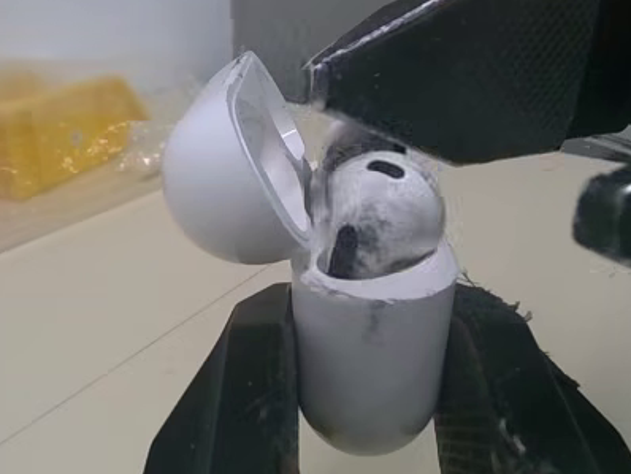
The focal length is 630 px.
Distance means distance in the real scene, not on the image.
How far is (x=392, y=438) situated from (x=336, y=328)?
0.02 meters

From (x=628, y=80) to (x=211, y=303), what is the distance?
0.30 m

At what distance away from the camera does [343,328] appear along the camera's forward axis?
6.9 cm

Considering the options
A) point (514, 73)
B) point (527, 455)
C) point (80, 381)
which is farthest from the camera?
point (80, 381)

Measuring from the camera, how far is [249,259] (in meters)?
0.08

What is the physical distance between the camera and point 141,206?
1.614 ft

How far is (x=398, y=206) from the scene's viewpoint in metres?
0.07

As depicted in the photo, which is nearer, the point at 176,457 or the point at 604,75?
the point at 176,457

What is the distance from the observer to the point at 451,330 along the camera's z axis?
7.5 centimetres

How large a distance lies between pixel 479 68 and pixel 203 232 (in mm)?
43

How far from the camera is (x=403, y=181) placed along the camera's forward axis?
0.07 meters

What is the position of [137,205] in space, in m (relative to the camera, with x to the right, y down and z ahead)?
(-0.143, -0.025, 0.495)

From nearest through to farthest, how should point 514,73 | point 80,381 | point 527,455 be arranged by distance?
1. point 527,455
2. point 514,73
3. point 80,381

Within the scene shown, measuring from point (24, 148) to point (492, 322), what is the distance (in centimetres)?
53.0

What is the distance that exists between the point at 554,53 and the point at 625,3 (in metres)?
0.02

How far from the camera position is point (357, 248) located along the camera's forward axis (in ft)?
0.23

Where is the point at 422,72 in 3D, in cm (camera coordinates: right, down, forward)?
(1.3, -2.1, 7.8)

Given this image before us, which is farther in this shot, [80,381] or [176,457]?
[80,381]

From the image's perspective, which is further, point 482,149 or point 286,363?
point 482,149

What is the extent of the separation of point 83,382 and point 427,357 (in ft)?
0.86

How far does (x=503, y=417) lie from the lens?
62 mm

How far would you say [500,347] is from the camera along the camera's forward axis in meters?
0.07

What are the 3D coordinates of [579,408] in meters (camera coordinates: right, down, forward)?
(0.027, 0.018, 0.064)
